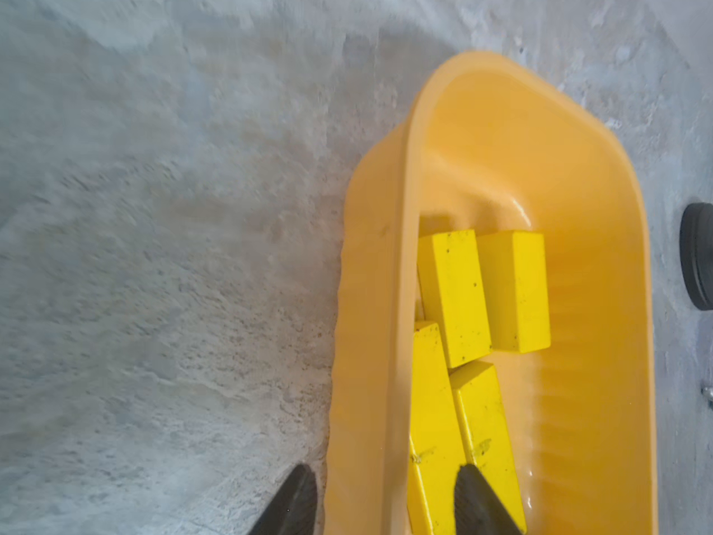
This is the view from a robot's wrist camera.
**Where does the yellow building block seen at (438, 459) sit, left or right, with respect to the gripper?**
right

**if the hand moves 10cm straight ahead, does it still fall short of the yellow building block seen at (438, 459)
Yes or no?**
No.

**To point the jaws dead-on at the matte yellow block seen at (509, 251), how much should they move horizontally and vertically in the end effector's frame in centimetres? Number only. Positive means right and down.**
(+6, -1)

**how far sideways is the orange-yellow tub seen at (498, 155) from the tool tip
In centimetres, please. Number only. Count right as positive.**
+6

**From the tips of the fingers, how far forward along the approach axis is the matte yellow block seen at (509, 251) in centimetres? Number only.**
11

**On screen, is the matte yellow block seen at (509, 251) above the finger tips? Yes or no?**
Yes.

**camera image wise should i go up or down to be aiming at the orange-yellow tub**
up

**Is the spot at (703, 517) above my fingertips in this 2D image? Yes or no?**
No.

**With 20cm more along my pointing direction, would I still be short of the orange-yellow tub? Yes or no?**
No.

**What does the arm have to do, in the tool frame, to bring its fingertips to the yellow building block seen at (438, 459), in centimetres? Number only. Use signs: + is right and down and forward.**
(+2, +6, +5)

